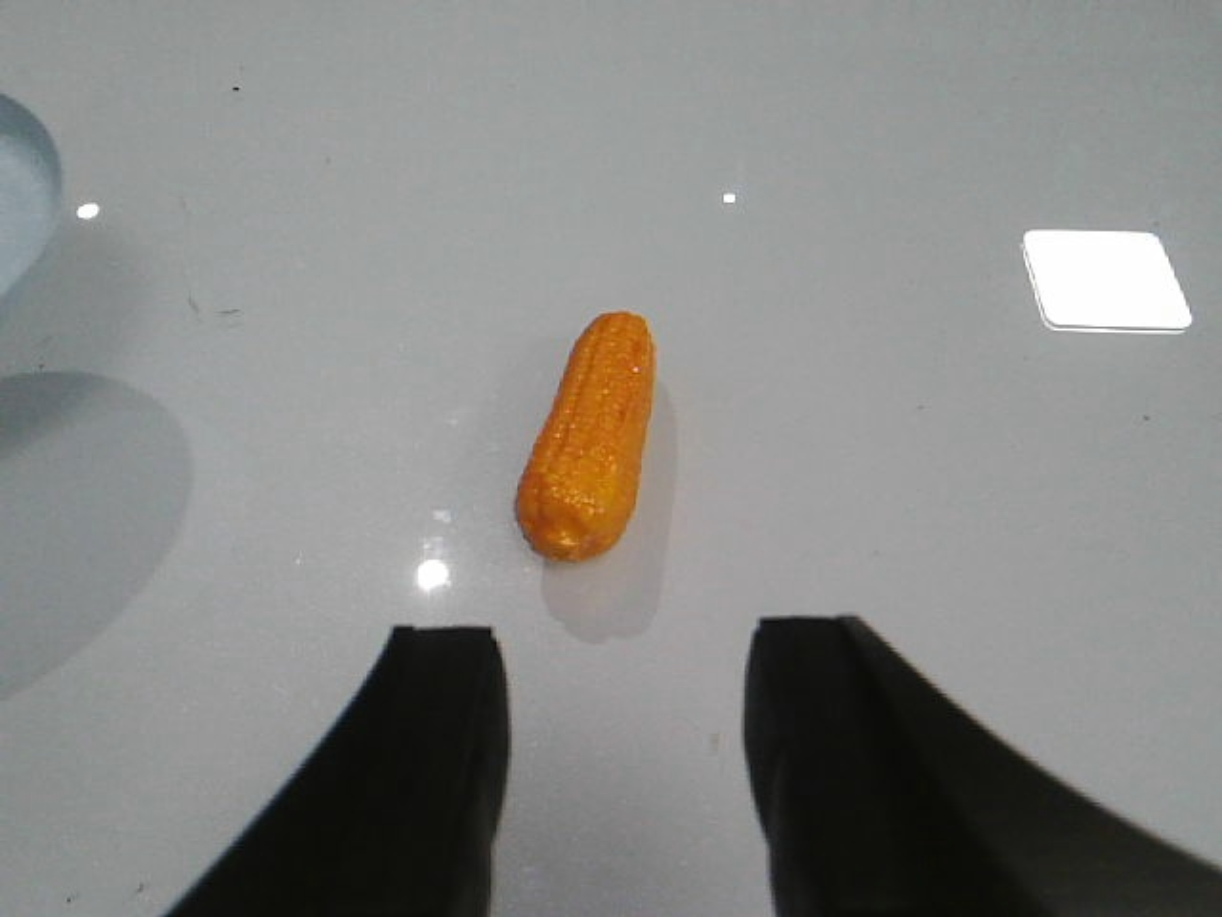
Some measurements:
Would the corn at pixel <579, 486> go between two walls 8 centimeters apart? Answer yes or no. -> yes
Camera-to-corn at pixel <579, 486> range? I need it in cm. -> Estimated at 36.3 centimeters.
